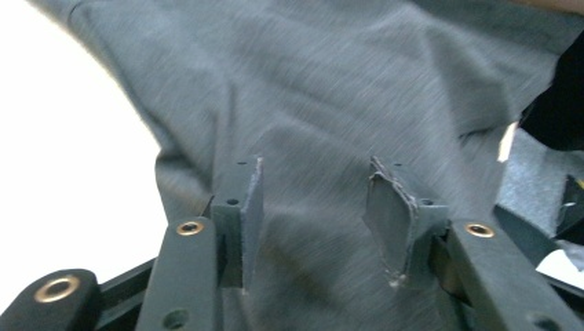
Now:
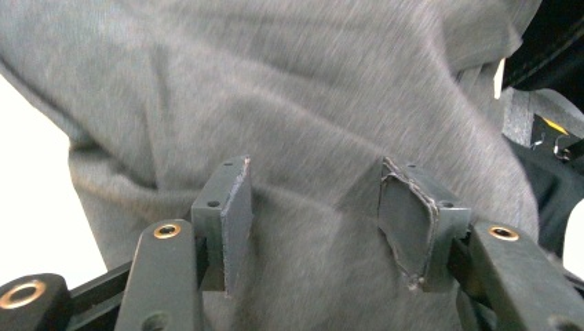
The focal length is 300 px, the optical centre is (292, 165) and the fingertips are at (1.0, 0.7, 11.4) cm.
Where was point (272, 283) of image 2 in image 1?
[285, 283]
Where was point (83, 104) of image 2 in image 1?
[178, 122]
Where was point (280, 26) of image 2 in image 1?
[321, 72]
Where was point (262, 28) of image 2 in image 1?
[305, 70]
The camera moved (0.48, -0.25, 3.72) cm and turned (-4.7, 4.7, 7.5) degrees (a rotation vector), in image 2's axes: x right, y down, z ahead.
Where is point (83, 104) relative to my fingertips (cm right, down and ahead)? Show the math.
In image 1: (178, 122)
Lens distortion: small
With the camera's turn undone = (178, 122) rotated by (4.7, -4.7, -7.5) degrees = (141, 112)
Parallax in x = 141 − 83 = 58 px
Pixels from centre = 141 − 292 = -151 px
Depth = (focal length × move right − pixels from centre × move ahead) ÷ parallax = (300 × 0.48 − (-151) × 3.72) ÷ 58 = (144 − (-561.72)) ÷ 58 = 705.72 ÷ 58 = 12.2 cm
Right of the camera = (x − centre x) × depth ÷ focal length = (83 − 292) × 12.2 ÷ 300 = -8.5 cm
Down from the camera = (y − centre y) × depth ÷ focal length = (104 − 165) × 12.2 ÷ 300 = -2.5 cm
From the fingertips = (right, down, depth) − fingertips = (-8.5, -2.5, 12.2) − (1.0, 0.7, 11.4) = (-9.5, -3.2, 0.8) cm
Between the fingers? no
